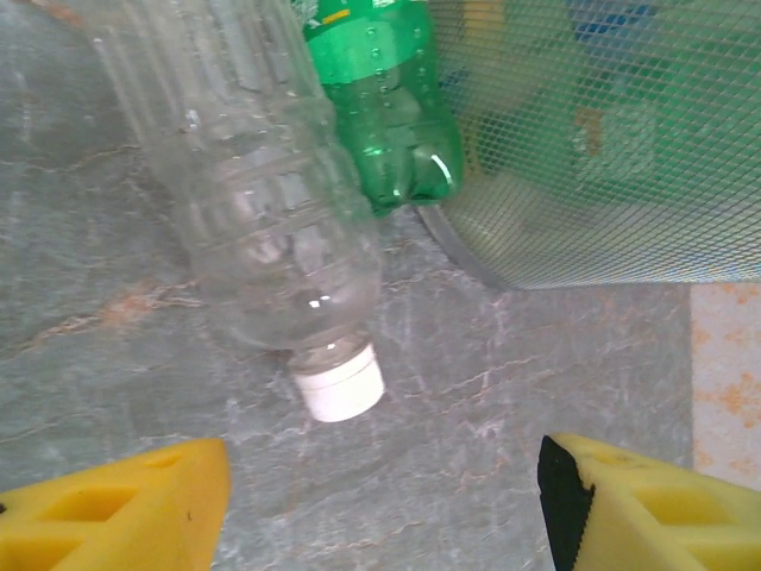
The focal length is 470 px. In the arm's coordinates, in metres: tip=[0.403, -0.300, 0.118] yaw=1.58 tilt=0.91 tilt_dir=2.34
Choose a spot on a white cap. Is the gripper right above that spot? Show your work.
White cap: at (339, 384)
Going straight down, the gripper lands at: (193, 411)
Error right in the picture ≈ 0.034 m
Error up in the picture ≈ 0.010 m
Picture right, in the arm's axes = (cos(yaw), sin(yaw)) = (cos(1.58), sin(1.58)) = (-0.009, 1.000)
Picture up, in the arm's axes = (-sin(yaw), cos(yaw)) = (-1.000, -0.009)
Move = error right * picture right + error up * picture up = 0.034 * (-0.009, 1.000) + 0.010 * (-1.000, -0.009) = (-0.010, 0.034) m
Goal = tip + move = (0.403, -0.300) + (-0.010, 0.034) = (0.393, -0.266) m
Length of the move = sqrt((-0.010)^2 + 0.034^2) = 0.035 m
Lined up (within 0.02 m)? 0.035 >= 0.02, so no
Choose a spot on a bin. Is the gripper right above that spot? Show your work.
Bin: at (572, 180)
Going straight down, the gripper lands at: (193, 411)
Error right in the picture ≈ 0.111 m
Error up in the picture ≈ 0.087 m
Picture right, in the arm's axes = (cos(yaw), sin(yaw)) = (cos(1.58), sin(1.58)) = (-0.009, 1.000)
Picture up, in the arm's axes = (-sin(yaw), cos(yaw)) = (-1.000, -0.009)
Move = error right * picture right + error up * picture up = 0.111 * (-0.009, 1.000) + 0.087 * (-1.000, -0.009) = (-0.088, 0.110) m
Goal = tip + move = (0.403, -0.300) + (-0.088, 0.110) = (0.315, -0.190) m
Length of the move = sqrt((-0.088)^2 + 0.110^2) = 0.141 m
Lined up (within 0.02 m)? 0.141 >= 0.02, so no
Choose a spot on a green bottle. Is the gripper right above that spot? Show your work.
Green bottle: at (381, 106)
Going straight down, the gripper lands at: (193, 411)
Error right in the picture ≈ 0.048 m
Error up in the picture ≈ 0.113 m
Picture right, in the arm's axes = (cos(yaw), sin(yaw)) = (cos(1.58), sin(1.58)) = (-0.009, 1.000)
Picture up, in the arm's axes = (-sin(yaw), cos(yaw)) = (-1.000, -0.009)
Move = error right * picture right + error up * picture up = 0.048 * (-0.009, 1.000) + 0.113 * (-1.000, -0.009) = (-0.113, 0.047) m
Goal = tip + move = (0.403, -0.300) + (-0.113, 0.047) = (0.290, -0.253) m
Length of the move = sqrt((-0.113)^2 + 0.047^2) = 0.122 m
Lined up (within 0.02 m)? 0.122 >= 0.02, so no
